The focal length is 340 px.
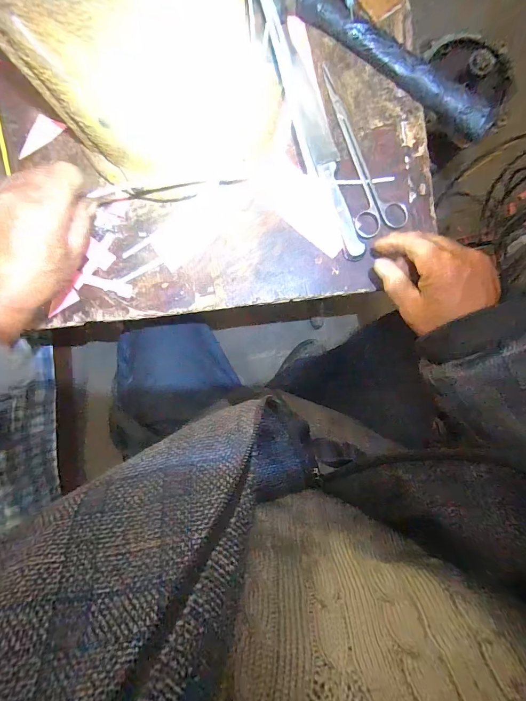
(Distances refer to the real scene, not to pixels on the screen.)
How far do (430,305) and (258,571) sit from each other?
0.246 m

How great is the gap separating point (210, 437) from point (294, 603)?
9.8 centimetres

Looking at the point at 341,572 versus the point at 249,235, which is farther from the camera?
the point at 249,235

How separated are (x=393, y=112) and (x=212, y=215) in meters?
0.253

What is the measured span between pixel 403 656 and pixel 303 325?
87.0cm

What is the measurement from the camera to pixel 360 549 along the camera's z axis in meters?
0.227

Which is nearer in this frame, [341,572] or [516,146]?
[341,572]

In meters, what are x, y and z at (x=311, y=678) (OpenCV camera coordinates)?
(0.021, 0.144, 0.149)

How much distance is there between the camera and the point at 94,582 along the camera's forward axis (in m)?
0.139

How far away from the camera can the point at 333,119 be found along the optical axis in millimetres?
407

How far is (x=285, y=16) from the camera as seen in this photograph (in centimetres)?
40.1

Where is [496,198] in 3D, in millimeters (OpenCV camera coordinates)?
(683, -444, 996)

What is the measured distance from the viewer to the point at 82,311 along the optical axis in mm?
413

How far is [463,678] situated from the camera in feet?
0.501

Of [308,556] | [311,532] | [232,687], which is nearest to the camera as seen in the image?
[232,687]

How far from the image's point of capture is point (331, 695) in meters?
0.144

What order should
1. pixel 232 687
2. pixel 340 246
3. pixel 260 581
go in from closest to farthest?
pixel 232 687 < pixel 260 581 < pixel 340 246

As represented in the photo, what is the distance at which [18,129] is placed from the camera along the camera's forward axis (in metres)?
0.405

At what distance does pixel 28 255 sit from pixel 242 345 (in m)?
0.776

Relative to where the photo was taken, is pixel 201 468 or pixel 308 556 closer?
pixel 201 468

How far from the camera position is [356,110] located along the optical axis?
1.355ft

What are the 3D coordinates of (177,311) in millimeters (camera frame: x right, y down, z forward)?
(-104, -47, 416)

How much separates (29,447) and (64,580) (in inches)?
30.65
